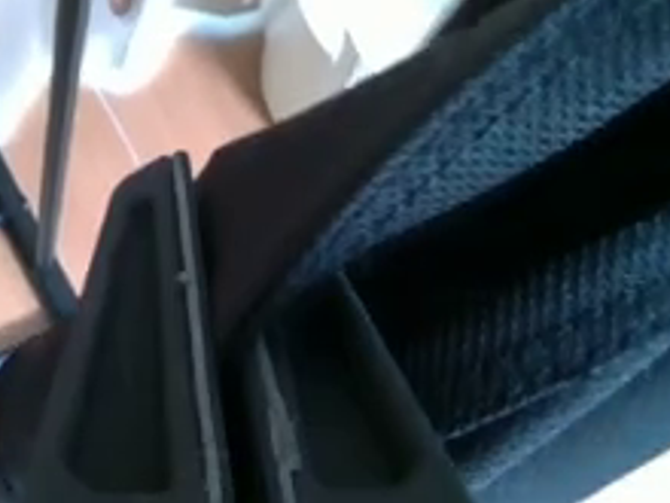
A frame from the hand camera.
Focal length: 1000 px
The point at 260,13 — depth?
1.38 m

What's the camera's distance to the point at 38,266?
1.17 m

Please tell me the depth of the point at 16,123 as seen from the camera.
1.27 m

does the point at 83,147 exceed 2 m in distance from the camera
no

